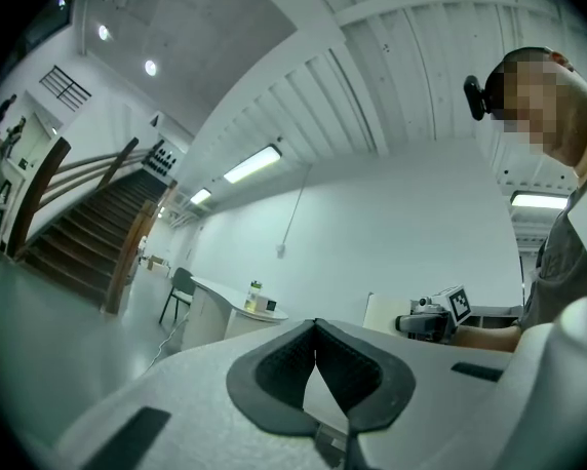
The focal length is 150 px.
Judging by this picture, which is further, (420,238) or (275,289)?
(275,289)

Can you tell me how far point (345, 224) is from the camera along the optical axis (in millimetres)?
1294

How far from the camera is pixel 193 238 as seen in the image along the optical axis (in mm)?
4274

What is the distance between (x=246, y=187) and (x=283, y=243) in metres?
1.986

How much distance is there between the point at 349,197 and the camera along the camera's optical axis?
1399 mm

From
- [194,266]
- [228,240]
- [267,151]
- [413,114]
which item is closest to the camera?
[413,114]

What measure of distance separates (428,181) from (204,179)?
3953 mm

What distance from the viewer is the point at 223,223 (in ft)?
10.256

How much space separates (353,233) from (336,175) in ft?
2.658

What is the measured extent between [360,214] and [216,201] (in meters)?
4.128

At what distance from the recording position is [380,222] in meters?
1.096

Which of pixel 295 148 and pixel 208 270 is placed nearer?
pixel 295 148

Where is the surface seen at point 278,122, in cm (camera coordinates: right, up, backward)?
(-19.5, 132.0, -161.7)

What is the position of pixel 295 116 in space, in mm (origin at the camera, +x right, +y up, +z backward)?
(-7, 1311, -1494)

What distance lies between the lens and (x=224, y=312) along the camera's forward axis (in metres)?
1.231

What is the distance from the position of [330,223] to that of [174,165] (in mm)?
7885

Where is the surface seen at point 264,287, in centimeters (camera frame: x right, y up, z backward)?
(-30.7, -54.2, -153.9)

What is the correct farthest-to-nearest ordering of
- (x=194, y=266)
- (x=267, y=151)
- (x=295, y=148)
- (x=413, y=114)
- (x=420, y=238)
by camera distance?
(x=194, y=266)
(x=295, y=148)
(x=267, y=151)
(x=413, y=114)
(x=420, y=238)

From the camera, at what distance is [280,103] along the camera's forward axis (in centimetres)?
139.1

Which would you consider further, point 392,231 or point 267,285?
point 267,285

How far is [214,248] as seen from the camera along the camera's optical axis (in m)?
2.807

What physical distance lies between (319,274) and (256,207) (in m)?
1.680

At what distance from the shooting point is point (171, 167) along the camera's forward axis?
5852 millimetres
